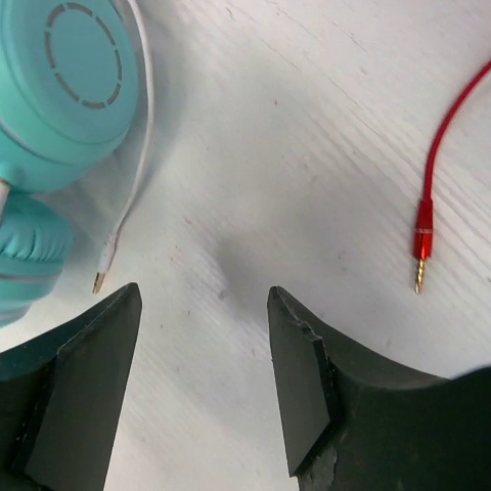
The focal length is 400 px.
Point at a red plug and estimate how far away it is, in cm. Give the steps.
Position in the image: (422, 240)
Edges: (418, 293), (427, 198)
Size in the image = √((427 - 418)² + (293 - 198)²) = 95 px
Real size ≈ 3.9 cm
Depth = focal length × real size / size in the image = 400 × 3.9 / 95 = 16.4 cm
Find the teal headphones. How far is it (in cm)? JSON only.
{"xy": [16, 91], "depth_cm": 12.4}
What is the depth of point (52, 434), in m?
0.073
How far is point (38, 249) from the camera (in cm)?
15.5
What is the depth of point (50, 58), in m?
0.129
